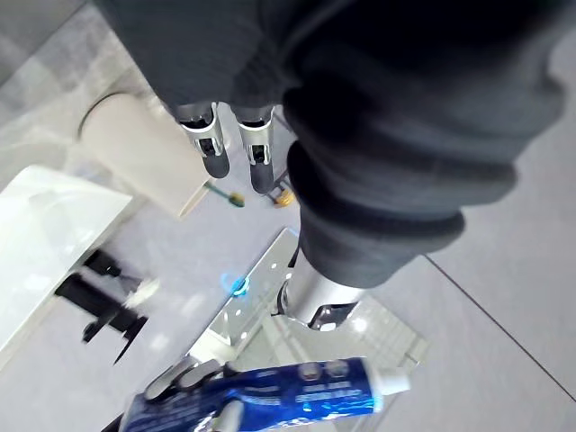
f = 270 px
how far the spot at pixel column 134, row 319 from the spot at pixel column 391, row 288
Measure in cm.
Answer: About 62.5 cm.
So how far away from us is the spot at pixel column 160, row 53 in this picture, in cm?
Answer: Maybe 6.3 cm.
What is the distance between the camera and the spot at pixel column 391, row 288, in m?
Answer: About 0.753 m from the camera.
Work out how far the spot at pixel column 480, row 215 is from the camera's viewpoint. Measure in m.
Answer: I'd say 0.809 m.
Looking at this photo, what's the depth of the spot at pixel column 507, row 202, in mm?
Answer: I'd estimate 831 mm.
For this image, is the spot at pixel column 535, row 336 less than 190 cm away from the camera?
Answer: yes
